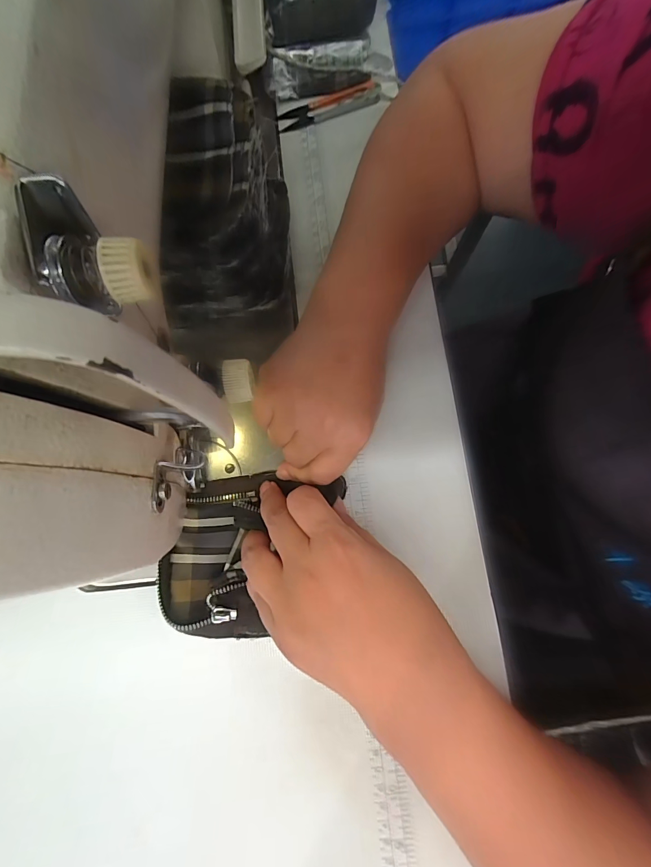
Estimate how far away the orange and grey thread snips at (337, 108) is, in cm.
34.8
